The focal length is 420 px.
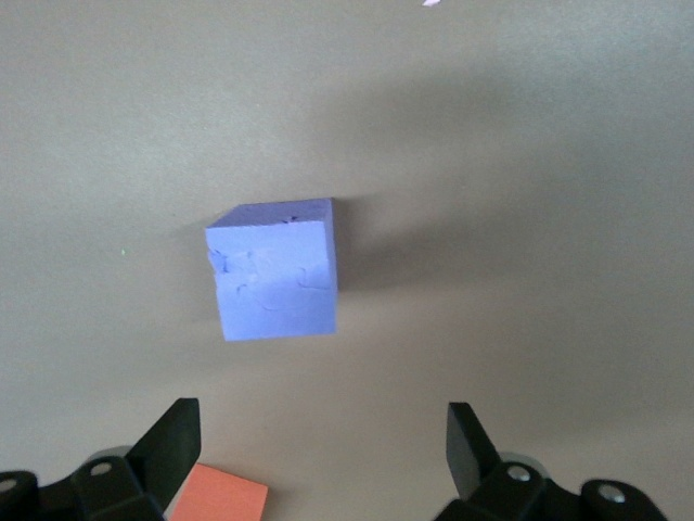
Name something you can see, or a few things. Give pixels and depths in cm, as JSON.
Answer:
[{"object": "purple block", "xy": [278, 271], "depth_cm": 21.1}]

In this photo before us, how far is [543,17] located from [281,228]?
7.19 inches

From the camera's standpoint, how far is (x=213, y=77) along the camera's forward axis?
23.6cm

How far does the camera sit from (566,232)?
0.865ft

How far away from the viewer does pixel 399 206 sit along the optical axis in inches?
10.18

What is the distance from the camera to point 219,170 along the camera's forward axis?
25.2 centimetres

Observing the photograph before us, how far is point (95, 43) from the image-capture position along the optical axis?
9.06 inches

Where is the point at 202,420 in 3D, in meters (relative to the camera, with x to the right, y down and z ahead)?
(-0.109, 0.114, 0.307)

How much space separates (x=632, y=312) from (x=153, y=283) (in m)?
0.32

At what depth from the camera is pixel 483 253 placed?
0.879 ft

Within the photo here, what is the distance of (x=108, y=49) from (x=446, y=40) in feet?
0.61

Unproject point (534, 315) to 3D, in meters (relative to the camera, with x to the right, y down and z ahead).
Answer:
(0.123, 0.034, 0.281)

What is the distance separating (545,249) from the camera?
267 mm

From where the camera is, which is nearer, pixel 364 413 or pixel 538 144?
pixel 538 144

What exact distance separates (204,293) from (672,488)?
1.261ft

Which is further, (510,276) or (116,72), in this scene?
(510,276)

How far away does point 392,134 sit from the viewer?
24.5cm

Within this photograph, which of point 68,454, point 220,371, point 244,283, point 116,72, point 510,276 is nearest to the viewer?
point 244,283
